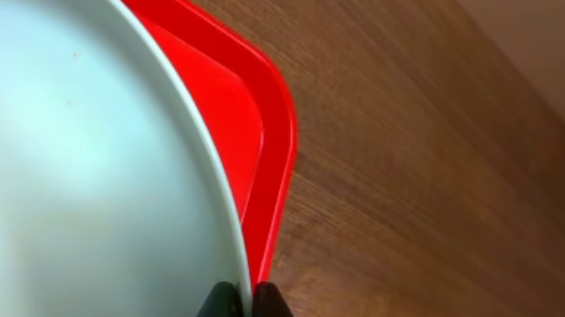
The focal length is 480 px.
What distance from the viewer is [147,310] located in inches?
4.38

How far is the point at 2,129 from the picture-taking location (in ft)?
0.362

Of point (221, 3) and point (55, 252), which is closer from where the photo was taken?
point (55, 252)

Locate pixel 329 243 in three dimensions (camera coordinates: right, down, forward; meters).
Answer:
(0.030, 0.055, 0.323)

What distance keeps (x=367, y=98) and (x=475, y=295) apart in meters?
0.218

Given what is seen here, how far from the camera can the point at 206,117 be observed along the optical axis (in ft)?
0.847

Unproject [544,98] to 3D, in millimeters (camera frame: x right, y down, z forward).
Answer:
(317, -74, 603)

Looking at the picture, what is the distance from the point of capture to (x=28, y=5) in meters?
0.105

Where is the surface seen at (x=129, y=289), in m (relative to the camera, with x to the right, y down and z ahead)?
(-0.036, 0.030, 0.112)

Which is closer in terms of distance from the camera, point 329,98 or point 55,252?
point 55,252

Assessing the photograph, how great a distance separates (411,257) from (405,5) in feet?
0.675

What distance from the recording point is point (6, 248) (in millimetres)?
112

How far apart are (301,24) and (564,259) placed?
48.2cm

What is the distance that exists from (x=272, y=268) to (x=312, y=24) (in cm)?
16.2

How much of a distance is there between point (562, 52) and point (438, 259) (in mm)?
271

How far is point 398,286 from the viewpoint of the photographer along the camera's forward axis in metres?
0.372

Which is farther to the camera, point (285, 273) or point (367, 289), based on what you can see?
point (367, 289)

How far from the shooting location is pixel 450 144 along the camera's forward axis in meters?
0.438

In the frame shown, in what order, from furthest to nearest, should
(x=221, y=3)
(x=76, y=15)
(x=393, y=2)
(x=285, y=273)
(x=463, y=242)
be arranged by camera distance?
(x=463, y=242)
(x=393, y=2)
(x=285, y=273)
(x=221, y=3)
(x=76, y=15)

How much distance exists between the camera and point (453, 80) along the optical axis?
0.451 m

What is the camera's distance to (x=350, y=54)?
350 millimetres

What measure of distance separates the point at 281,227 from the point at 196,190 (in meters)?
0.188

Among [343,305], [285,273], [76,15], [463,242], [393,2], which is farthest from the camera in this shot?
[463,242]
